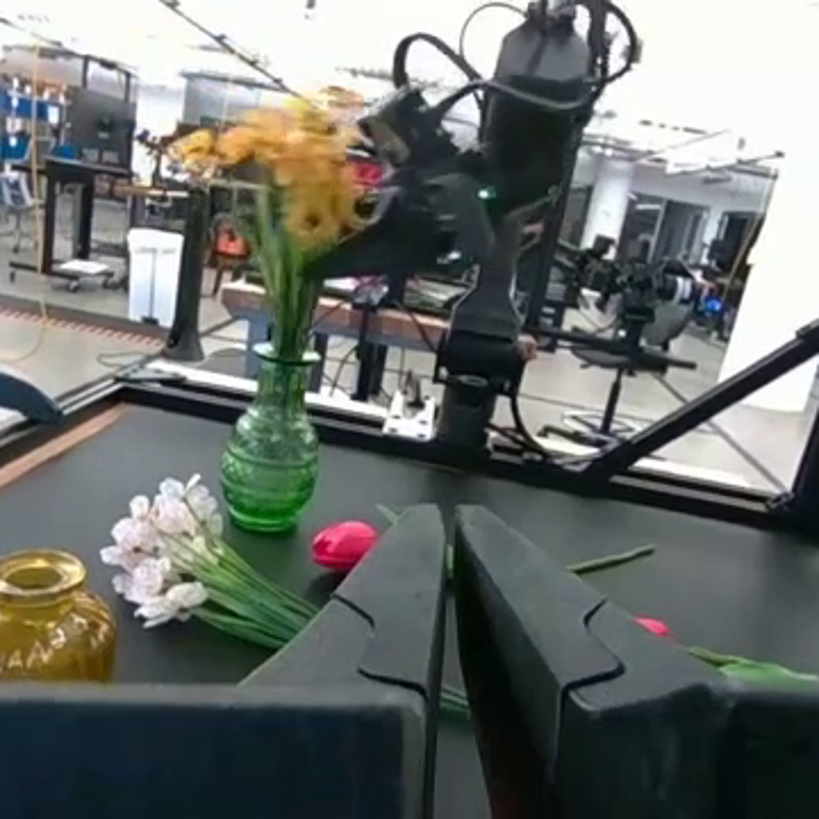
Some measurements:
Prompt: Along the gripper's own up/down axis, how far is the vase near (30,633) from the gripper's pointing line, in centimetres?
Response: down 11.0 centimeters

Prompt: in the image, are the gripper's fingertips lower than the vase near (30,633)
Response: no

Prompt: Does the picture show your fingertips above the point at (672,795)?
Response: yes

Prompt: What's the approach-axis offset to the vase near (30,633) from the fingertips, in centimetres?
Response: 12.7 centimeters

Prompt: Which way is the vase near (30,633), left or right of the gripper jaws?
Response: left

